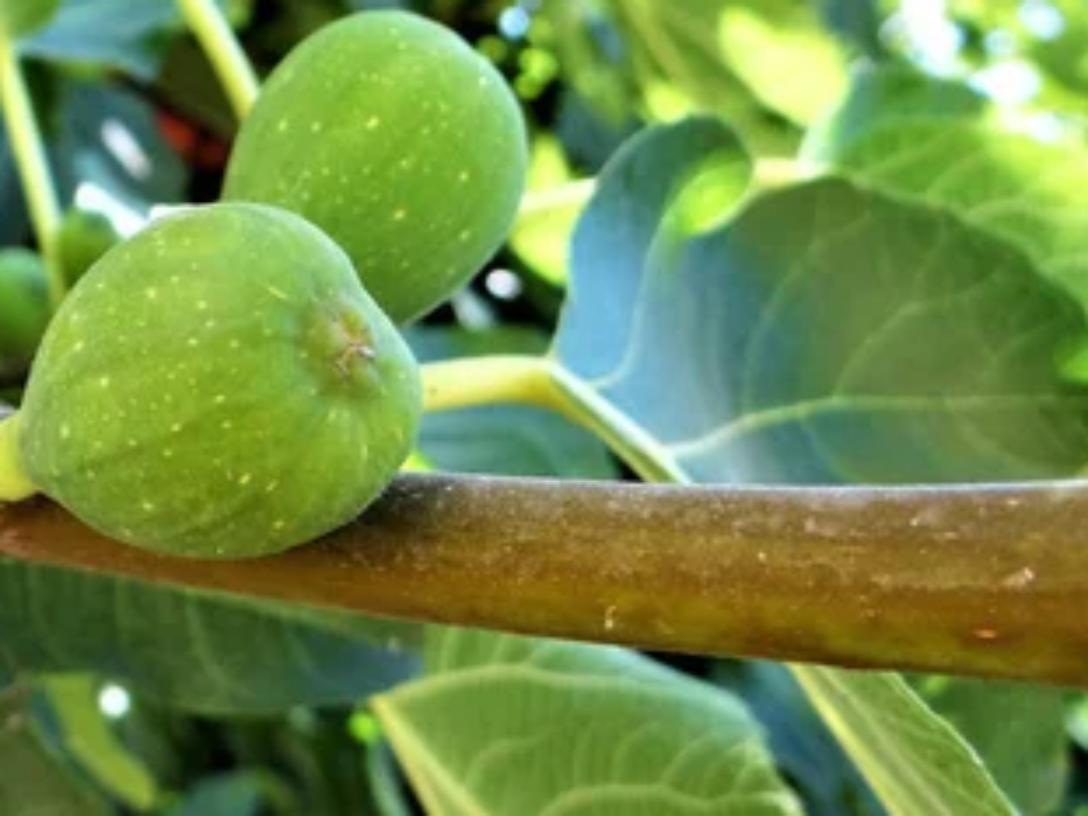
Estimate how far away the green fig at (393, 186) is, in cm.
16.7
